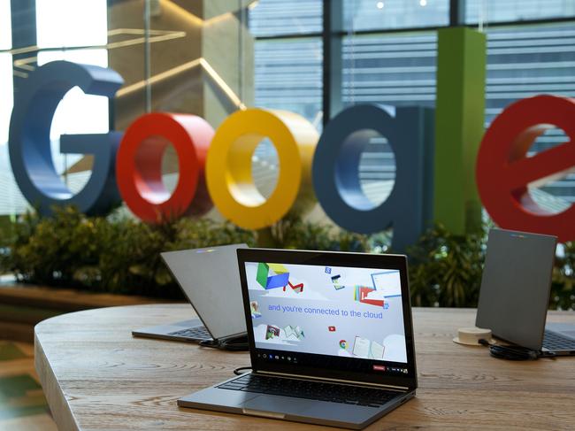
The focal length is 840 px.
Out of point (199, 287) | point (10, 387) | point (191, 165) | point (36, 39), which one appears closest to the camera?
point (199, 287)

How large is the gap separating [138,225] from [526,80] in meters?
3.79

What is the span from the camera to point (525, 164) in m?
5.48

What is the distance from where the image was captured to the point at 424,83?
813 centimetres

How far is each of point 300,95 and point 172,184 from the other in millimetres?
1588

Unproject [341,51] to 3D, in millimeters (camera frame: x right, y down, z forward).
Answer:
(541, -1627, 8320)

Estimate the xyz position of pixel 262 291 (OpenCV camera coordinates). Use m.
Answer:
(-0.06, 0.20, 2.15)

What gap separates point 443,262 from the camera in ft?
19.3

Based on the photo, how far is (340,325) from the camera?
6.70ft

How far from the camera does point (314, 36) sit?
8.37m

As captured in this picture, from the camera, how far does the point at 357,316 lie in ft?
6.61

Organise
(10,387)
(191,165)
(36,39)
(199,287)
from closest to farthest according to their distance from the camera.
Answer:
1. (199,287)
2. (10,387)
3. (191,165)
4. (36,39)

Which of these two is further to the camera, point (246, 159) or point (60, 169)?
point (60, 169)

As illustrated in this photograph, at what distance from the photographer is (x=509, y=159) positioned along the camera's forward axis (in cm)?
573

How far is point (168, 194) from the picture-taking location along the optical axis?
7754 millimetres

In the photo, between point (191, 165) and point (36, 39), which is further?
point (36, 39)

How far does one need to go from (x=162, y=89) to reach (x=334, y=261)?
6.70 metres

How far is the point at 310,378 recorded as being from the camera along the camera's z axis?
6.88ft

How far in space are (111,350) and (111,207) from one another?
5.62 meters

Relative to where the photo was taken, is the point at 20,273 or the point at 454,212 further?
the point at 20,273

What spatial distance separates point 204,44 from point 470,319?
19.1 feet

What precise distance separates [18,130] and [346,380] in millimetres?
6943

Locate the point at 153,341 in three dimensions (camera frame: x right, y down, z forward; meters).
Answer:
(-0.43, 0.41, 2.71)
